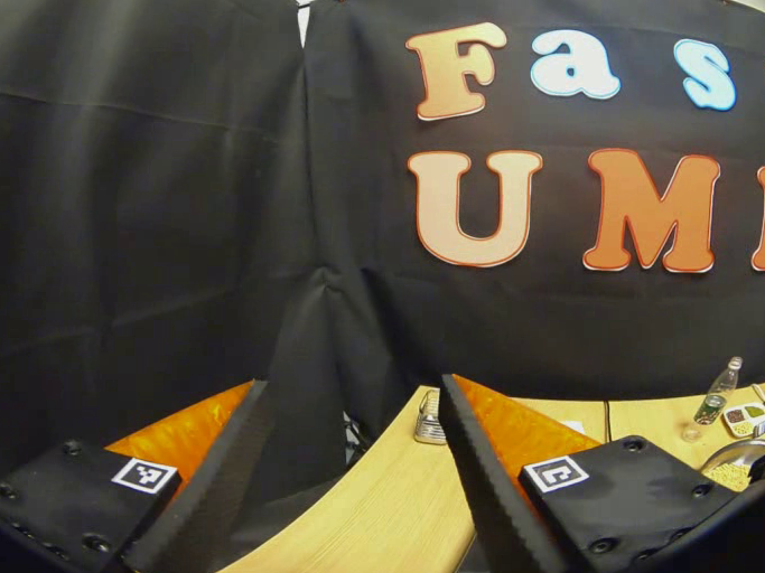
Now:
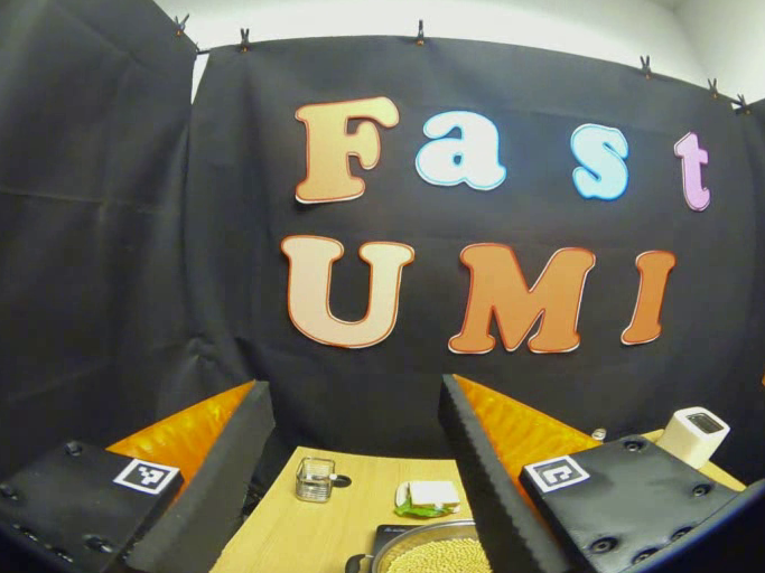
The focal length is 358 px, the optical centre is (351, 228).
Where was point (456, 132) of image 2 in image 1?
[564, 48]
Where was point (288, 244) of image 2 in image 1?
[414, 161]
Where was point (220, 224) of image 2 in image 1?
[345, 153]
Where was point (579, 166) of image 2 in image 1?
[688, 77]
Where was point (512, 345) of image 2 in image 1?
[647, 261]
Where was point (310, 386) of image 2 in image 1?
[438, 315]
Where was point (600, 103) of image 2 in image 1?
[691, 22]
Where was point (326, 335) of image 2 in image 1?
[456, 254]
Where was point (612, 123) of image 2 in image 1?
[706, 40]
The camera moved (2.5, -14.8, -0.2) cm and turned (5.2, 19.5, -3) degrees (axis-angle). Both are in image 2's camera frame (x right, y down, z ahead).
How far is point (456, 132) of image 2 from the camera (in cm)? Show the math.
Match in image 1: (564, 48)
Lens distortion: too large to triangulate
Estimated depth ≈ 89.6 cm
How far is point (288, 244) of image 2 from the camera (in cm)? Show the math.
Match in image 1: (414, 161)
Lens distortion: too large to triangulate
Estimated depth ≈ 92.0 cm
